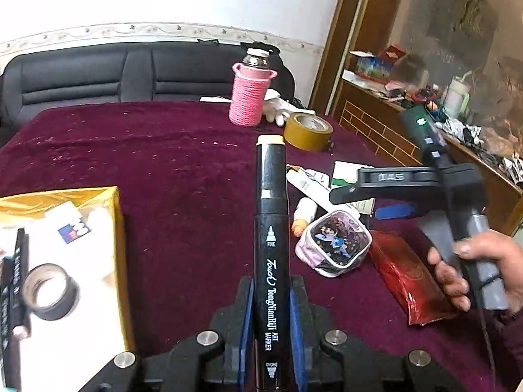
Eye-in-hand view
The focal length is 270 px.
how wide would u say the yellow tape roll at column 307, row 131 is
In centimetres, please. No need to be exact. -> It measures about 11 cm.
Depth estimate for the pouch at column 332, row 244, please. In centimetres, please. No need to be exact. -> It's about 31 cm away.
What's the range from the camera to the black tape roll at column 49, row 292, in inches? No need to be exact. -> Somewhere near 7 in.
